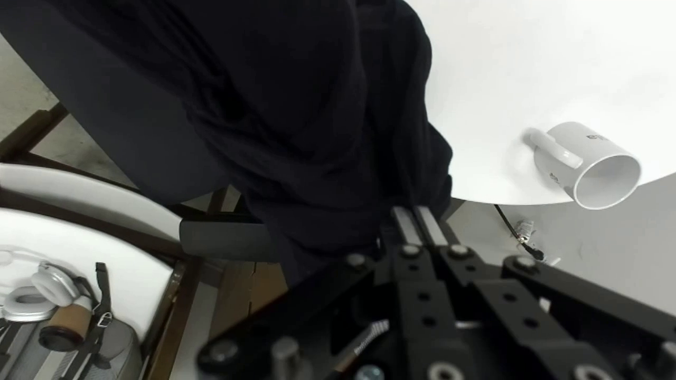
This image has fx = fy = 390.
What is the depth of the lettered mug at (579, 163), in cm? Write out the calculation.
Real span ≈ 7.9 cm
Edges: (563, 189), (600, 134)
Span in the image = √((600 − 563)² + (189 − 134)²) = 66 px
Depth = focal length × real span / span in the image = 390 × 7.9 / 66 = 46.7 cm
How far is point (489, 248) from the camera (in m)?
1.105
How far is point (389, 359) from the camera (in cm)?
8.7
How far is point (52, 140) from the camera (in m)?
1.353
